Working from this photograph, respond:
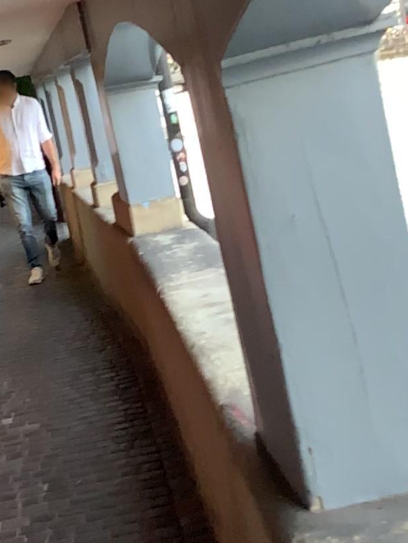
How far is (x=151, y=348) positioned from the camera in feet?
13.7

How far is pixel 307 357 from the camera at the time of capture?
2.06 meters

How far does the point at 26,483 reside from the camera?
433 cm

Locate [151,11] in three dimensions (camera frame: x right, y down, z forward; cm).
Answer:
(-12, -60, 241)

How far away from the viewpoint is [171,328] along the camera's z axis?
13.5 ft

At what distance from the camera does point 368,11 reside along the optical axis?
1.77 m

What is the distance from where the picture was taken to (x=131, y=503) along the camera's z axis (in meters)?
3.97

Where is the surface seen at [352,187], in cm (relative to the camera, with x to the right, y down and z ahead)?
(27, -15, 196)

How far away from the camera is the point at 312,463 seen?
2.06 meters

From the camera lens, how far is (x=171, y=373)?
3872 mm

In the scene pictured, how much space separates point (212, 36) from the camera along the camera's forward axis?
1851 mm

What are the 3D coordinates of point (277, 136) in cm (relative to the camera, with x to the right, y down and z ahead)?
(14, -25, 195)
